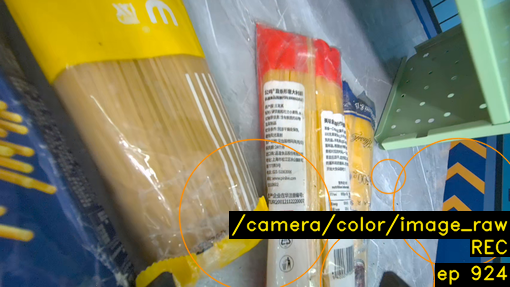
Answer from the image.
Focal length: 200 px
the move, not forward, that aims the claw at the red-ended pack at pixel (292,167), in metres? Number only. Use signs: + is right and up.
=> (0.011, 0.017)
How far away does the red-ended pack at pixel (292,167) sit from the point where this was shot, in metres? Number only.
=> 0.155
